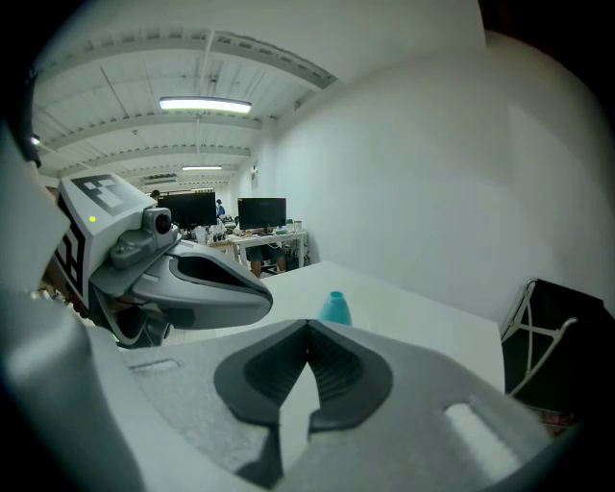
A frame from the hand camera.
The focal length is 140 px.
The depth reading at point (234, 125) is 197.0 centimetres.
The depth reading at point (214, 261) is 13.6 centimetres.
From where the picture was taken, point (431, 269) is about 87.0 centimetres away.
